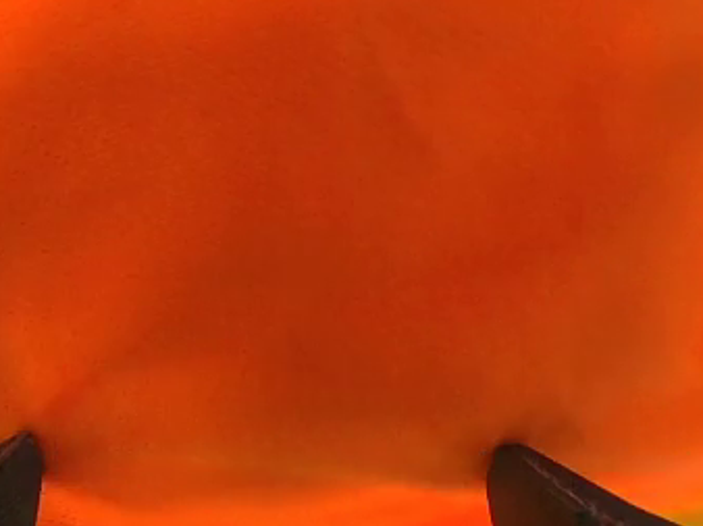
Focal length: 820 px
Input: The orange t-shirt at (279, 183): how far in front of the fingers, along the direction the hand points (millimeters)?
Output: Approx. 31 mm.
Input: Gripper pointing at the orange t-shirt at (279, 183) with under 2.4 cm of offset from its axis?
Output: No
